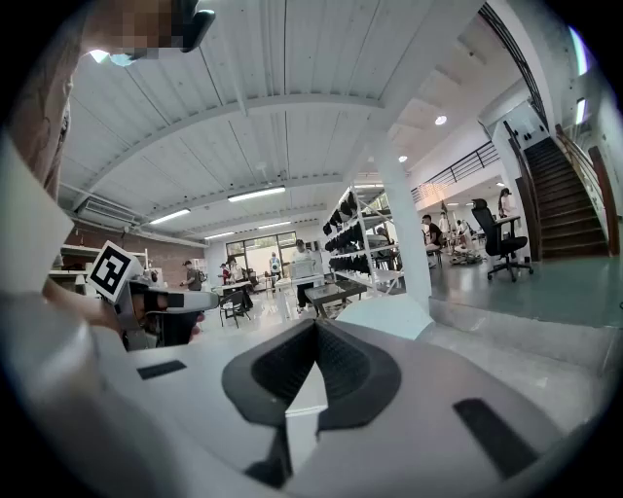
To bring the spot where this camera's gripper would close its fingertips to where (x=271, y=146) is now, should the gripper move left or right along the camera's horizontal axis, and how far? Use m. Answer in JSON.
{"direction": "left", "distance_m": 0.707}

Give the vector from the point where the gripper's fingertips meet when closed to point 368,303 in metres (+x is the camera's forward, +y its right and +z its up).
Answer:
(0.871, 0.384, -0.366)

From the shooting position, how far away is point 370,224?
7.533 feet

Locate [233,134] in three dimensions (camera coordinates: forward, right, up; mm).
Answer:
(1626, -1161, 1562)

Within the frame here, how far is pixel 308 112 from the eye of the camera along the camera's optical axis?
1.551m

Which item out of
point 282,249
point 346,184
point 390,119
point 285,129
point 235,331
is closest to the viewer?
point 390,119

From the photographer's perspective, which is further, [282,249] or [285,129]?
[282,249]

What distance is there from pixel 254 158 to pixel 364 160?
1.985m

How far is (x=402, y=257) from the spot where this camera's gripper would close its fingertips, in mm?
1974

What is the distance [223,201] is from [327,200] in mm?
3152

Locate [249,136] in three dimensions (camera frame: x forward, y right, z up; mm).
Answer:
(1749, -957, 1582)

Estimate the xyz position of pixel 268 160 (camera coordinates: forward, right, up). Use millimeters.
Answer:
(2393, -860, 1534)

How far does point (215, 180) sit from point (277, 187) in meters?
1.306

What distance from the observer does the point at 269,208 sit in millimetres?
4485

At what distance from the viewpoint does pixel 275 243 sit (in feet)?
15.639

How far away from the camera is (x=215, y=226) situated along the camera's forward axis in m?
4.384

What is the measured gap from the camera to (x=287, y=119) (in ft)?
5.279

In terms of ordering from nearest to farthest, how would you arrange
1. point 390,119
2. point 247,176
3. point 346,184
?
point 390,119, point 247,176, point 346,184

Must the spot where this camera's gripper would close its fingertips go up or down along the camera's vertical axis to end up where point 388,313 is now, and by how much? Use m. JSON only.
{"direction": "down", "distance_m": 0.342}

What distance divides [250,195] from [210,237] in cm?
302.7

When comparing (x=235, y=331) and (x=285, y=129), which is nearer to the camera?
(x=285, y=129)

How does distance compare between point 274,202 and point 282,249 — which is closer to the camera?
point 274,202

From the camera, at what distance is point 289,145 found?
6.969ft

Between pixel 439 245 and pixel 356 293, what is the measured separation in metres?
2.872

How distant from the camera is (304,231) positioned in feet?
16.384

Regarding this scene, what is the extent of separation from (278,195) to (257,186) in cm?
77.9

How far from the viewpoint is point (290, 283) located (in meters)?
2.283
